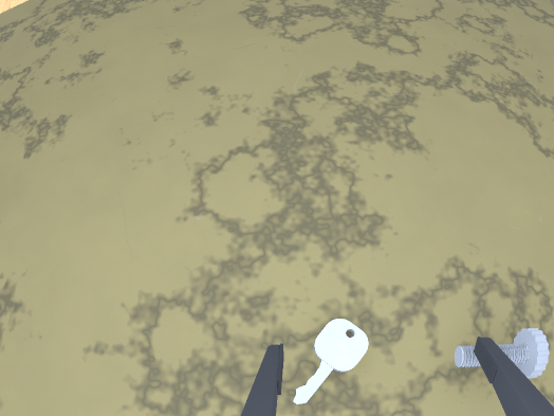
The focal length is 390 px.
From this vantage point, how far off is the bolt at 520,354 in centimeters?
14.2 centimetres

Say which is nearer to the lens: the key at 334,355 or pixel 225,253.
the key at 334,355

How far into the scene is pixel 275,235, counting from the camera in centimeters?
19.5 centimetres

Using depth, how far is pixel 275,235 from pixel 487,224 in centimeters?
11.8 centimetres

How far back from the lens is pixel 487,224 in centimeters?
19.5 centimetres

